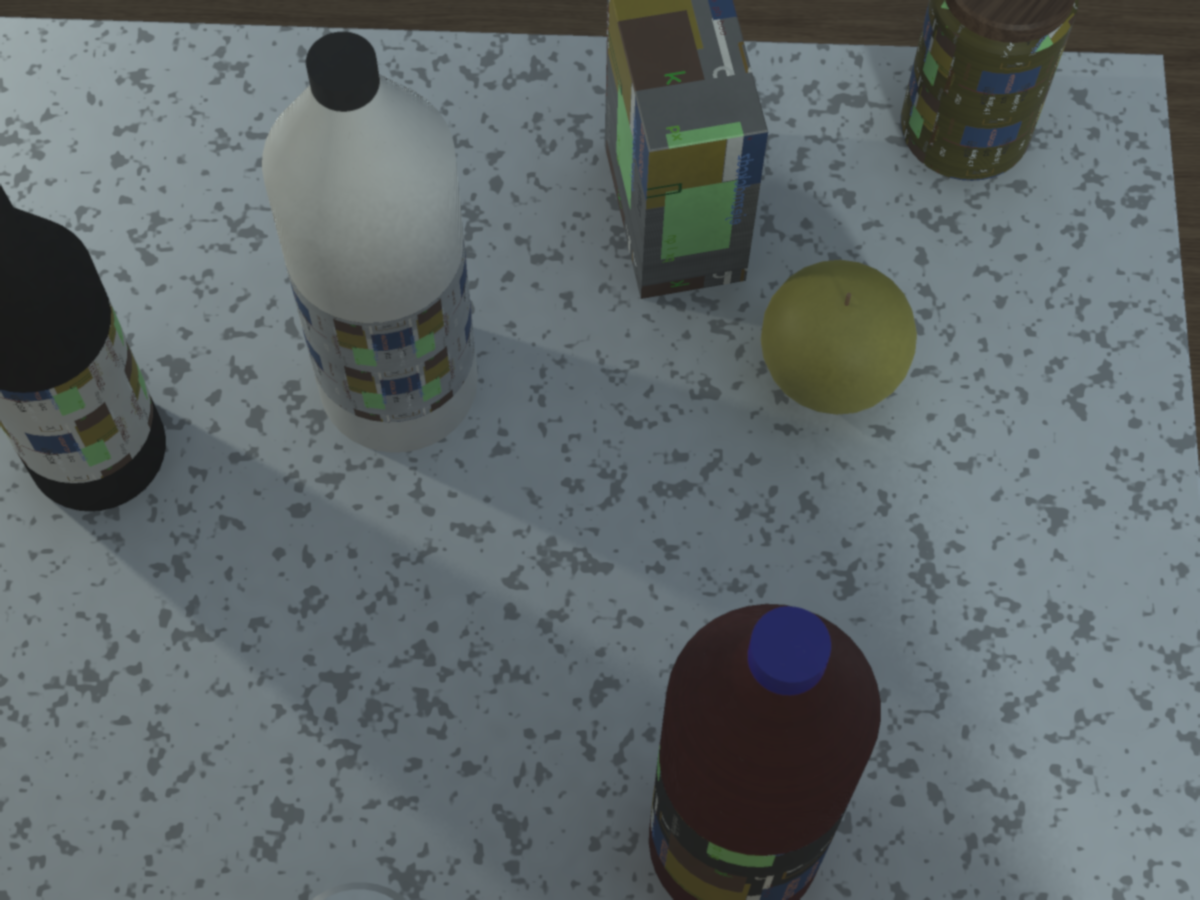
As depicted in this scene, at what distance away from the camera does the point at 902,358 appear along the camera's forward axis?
1.130 meters

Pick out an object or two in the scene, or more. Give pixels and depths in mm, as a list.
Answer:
- box (683, 141): 1063 mm

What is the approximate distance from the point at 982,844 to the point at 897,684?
0.093m

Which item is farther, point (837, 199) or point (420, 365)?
point (837, 199)

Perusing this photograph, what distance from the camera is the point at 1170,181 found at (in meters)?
1.240

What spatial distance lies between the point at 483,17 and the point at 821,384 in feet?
4.498

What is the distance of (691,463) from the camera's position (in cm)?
116.6

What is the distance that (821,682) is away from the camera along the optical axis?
32.07 inches

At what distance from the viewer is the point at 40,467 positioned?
110.3cm

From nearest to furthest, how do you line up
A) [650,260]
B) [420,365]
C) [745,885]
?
[745,885], [420,365], [650,260]

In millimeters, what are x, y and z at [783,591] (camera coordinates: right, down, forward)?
(98, 75, 1136)

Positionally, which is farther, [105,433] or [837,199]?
[837,199]

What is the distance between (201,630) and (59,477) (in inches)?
4.28

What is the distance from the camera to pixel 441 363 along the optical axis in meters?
1.092

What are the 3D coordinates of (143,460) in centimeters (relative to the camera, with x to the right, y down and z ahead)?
(-24.3, 0.6, 113.4)

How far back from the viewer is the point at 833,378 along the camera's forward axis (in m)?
1.121

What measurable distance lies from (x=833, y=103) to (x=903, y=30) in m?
1.182

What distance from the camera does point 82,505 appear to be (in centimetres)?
114.4
